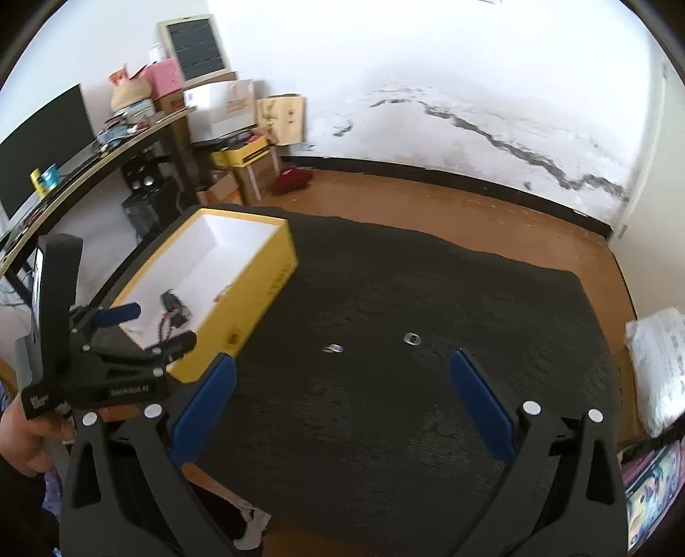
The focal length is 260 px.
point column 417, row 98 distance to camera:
117 centimetres
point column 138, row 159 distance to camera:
86 centimetres
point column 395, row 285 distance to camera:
46 centimetres
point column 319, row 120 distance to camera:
148 centimetres
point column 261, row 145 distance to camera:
133 centimetres
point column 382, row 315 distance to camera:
42 centimetres
